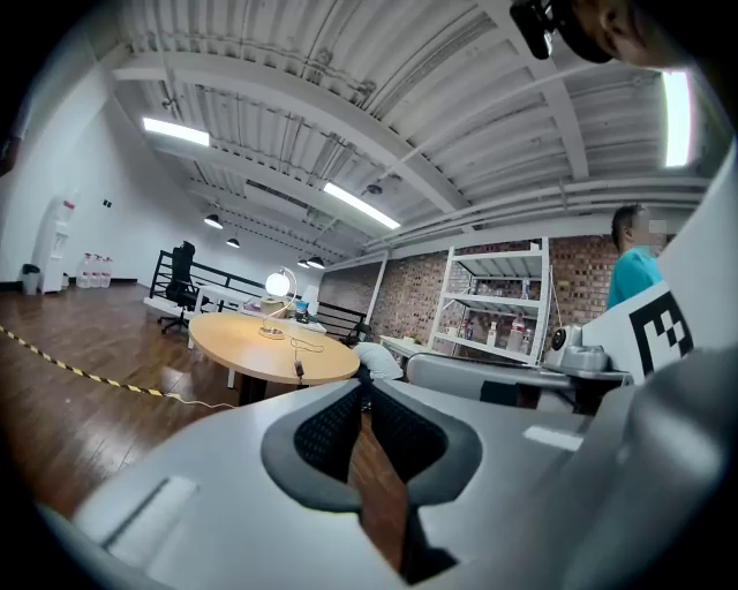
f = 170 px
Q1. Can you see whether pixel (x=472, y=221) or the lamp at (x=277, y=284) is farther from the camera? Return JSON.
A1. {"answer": "pixel (x=472, y=221)"}

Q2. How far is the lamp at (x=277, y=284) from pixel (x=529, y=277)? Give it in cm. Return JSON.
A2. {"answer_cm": 238.5}

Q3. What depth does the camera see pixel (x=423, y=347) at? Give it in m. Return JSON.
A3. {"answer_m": 2.344}

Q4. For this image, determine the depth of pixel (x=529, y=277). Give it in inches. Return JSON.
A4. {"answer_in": 60.0}

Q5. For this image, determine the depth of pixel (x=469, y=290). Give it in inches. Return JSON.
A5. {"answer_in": 83.0}

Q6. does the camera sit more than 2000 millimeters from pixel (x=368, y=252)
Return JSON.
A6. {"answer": true}

